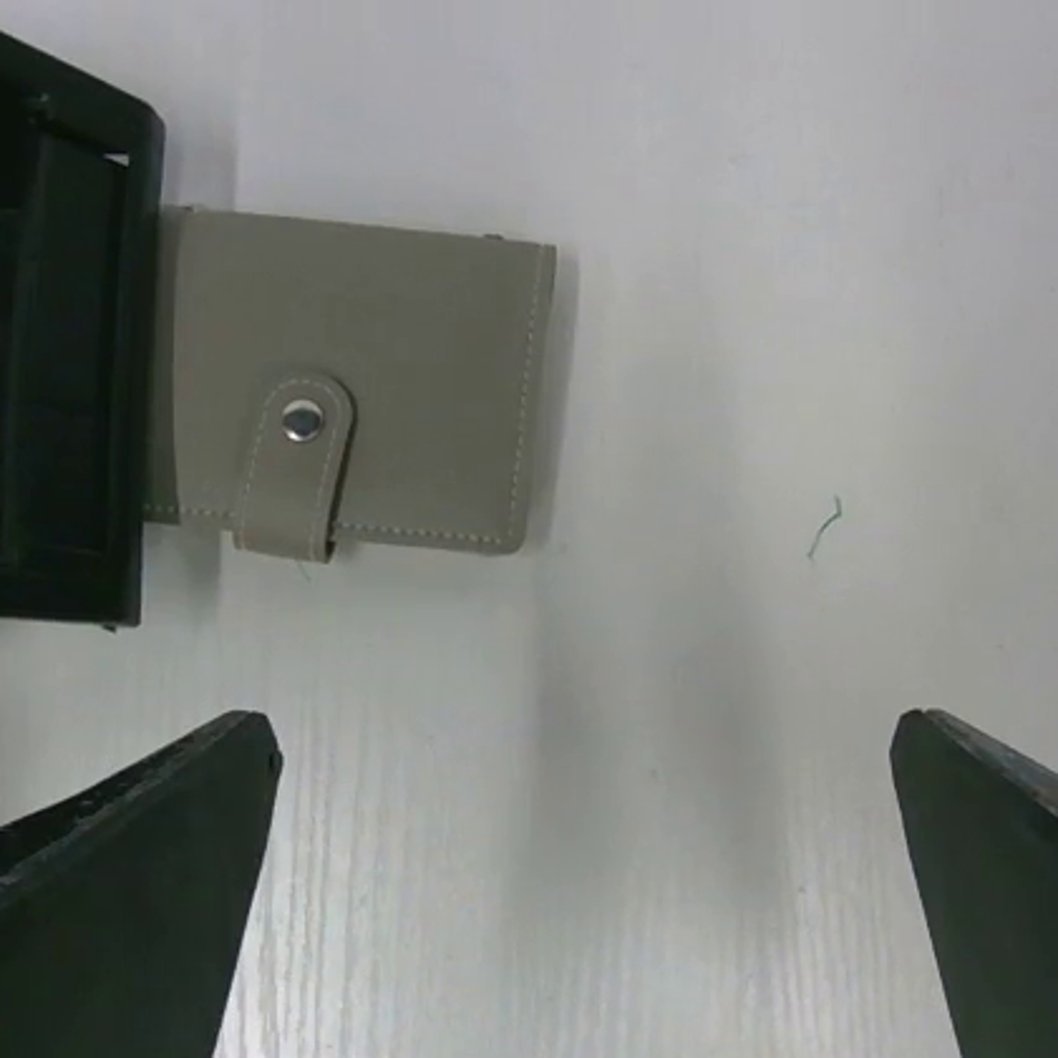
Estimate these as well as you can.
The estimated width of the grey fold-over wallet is 3.4 inches.
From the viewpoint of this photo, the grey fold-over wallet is 9.8 inches away.
